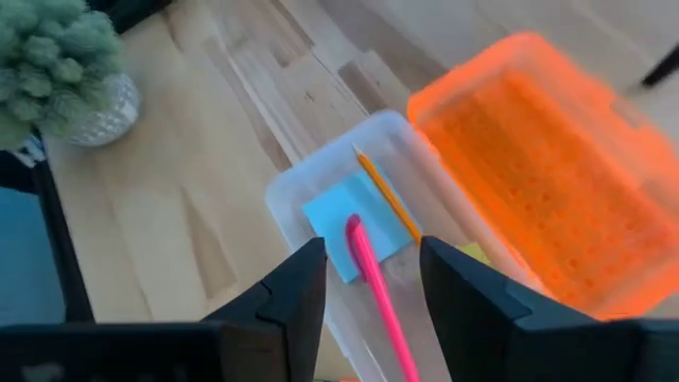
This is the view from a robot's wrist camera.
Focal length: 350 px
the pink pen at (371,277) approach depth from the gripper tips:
5 inches
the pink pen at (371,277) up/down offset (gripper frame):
down: 4 inches
